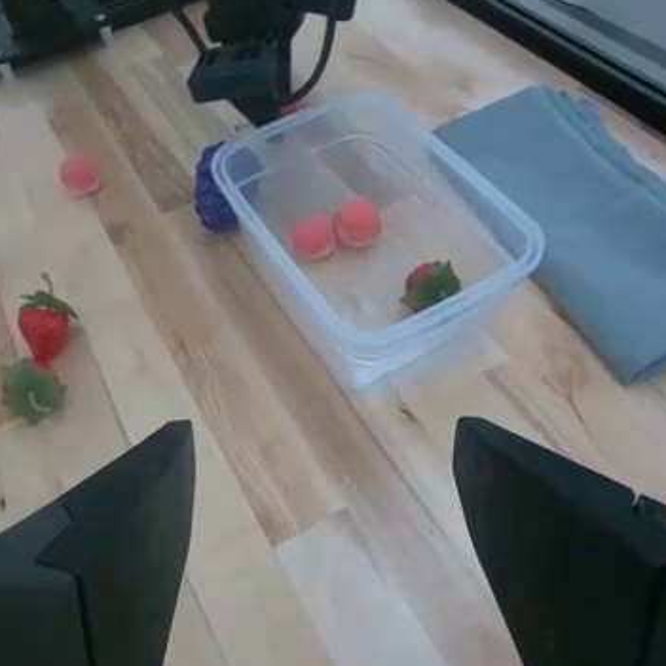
**Question:** The strawberry — how far ahead of the fingertips along the approach axis? I need it in cm.
**Answer:** I'd say 25.6 centimetres.

**Question:** Gripper needs to go left or right to reach the strawberry?
**Answer:** Right, as far as I can tell.

